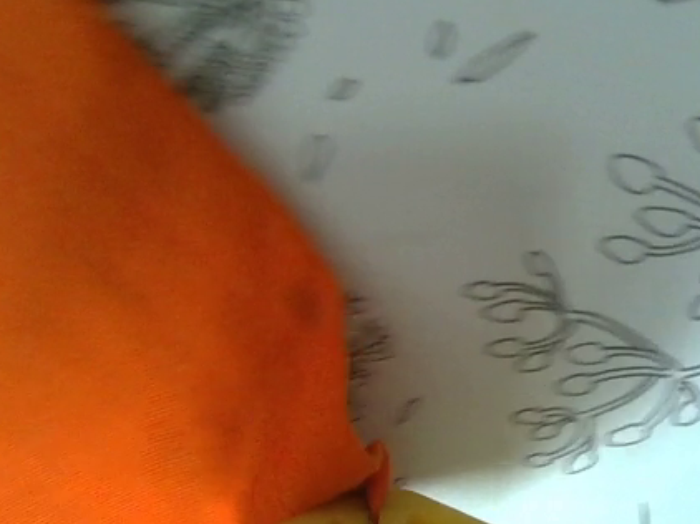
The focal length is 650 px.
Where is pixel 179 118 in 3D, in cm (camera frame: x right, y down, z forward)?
(-2.1, -1.8, 8.1)

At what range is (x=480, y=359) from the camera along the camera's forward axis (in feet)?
0.288

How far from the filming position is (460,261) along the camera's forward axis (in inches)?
3.25

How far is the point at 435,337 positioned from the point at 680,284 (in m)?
0.032

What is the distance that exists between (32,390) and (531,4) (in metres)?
0.087

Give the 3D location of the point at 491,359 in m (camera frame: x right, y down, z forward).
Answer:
(0.019, 0.013, 0.087)

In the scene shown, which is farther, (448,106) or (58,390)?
(58,390)

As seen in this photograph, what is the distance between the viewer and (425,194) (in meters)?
0.080

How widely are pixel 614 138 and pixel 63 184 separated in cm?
6.8

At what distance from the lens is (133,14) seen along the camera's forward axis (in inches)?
3.03

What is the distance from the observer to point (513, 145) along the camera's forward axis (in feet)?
0.249

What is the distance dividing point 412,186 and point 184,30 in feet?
0.107

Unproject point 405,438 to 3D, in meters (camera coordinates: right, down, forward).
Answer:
(0.008, 0.026, 0.095)

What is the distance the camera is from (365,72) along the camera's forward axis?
0.247 ft

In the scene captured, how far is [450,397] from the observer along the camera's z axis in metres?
0.091

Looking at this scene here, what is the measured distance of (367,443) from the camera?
96mm

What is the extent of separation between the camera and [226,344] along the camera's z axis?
0.295ft

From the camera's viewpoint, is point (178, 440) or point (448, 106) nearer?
point (448, 106)

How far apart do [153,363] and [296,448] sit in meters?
0.024

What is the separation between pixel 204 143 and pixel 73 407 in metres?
0.046
